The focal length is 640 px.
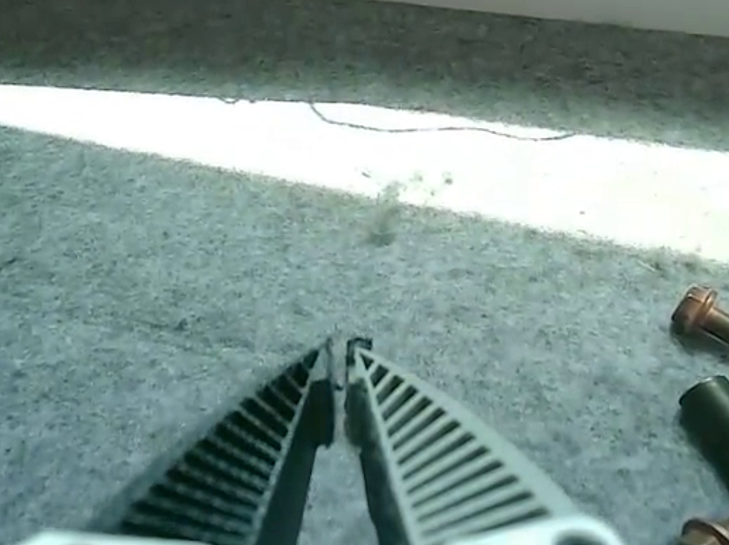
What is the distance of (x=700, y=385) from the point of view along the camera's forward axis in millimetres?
218

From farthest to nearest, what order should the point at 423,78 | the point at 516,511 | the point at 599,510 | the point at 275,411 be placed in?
the point at 423,78
the point at 599,510
the point at 275,411
the point at 516,511

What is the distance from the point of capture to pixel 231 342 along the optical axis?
25.1 cm

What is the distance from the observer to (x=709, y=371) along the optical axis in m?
0.24

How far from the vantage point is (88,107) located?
36.0cm

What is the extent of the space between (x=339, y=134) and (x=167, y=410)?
0.17 m

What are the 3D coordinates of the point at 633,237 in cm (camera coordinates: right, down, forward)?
(12.2, -1.6, 28.7)

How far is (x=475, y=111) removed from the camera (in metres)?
0.35

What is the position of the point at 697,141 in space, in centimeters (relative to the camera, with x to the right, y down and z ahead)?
(17.5, -6.9, 33.2)

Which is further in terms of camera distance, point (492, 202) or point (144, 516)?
point (492, 202)

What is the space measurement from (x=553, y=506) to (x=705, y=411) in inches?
6.43

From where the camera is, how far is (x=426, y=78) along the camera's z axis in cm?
37.7

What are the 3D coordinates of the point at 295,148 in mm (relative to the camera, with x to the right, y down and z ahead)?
(-36, -65, 333)

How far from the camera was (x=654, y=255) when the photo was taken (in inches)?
10.99

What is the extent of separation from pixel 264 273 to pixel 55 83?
20.6cm

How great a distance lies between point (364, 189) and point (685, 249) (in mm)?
149

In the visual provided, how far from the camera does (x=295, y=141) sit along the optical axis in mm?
338

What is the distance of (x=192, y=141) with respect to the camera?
33.9 cm

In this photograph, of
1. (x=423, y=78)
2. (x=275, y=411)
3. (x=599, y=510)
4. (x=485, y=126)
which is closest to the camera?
(x=275, y=411)

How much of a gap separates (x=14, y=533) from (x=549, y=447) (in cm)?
17.6

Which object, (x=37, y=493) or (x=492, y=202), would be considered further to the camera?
(x=492, y=202)

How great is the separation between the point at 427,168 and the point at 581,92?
0.378 ft

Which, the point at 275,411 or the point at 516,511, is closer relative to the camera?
the point at 516,511
